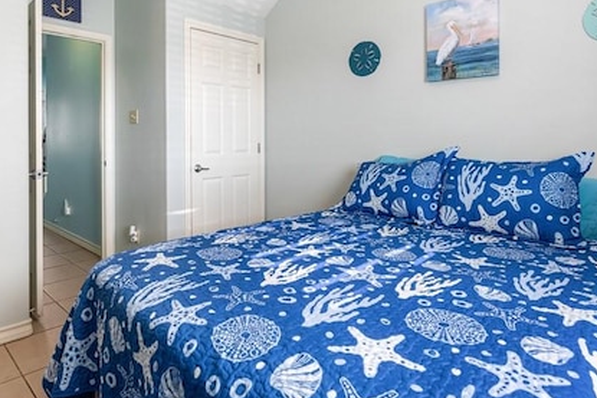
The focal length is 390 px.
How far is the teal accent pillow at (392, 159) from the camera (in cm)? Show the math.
Edges: (376, 158), (412, 160)
True span ≈ 23.6 cm
Apparent span = sqrt((412 - 376)^2 + (160 - 158)^2) = 36 px
Depth = focal length * true span / apparent span = 390 * 23.6 / 36 = 255.7 cm
